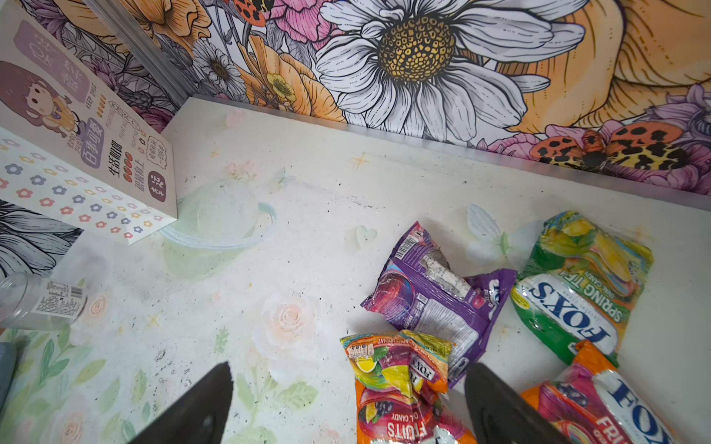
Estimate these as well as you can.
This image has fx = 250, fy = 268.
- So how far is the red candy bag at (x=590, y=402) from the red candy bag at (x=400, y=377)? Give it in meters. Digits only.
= 0.170
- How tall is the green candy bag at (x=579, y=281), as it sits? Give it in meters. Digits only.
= 0.065
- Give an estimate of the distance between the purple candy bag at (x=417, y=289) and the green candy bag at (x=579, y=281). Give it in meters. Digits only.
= 0.155
